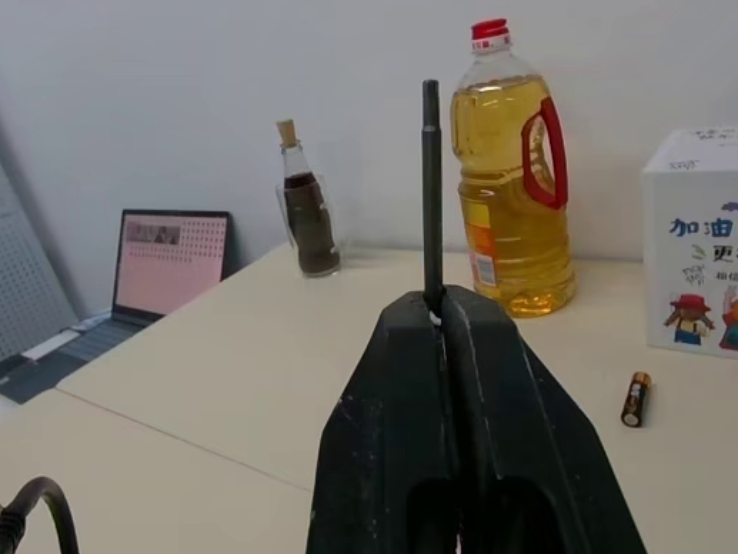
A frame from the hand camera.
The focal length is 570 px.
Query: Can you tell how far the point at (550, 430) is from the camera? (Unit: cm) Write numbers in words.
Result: six centimetres
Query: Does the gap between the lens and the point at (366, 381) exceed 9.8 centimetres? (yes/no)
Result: no
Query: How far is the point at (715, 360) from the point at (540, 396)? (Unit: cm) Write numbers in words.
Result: forty-five centimetres
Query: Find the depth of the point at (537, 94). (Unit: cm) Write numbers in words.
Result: forty-seven centimetres
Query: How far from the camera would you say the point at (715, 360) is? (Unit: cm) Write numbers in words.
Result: forty-three centimetres
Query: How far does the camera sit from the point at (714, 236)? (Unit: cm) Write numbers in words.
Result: forty centimetres
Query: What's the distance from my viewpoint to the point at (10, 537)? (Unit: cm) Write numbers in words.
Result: fifteen centimetres
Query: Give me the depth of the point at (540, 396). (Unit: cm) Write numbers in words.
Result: seven centimetres
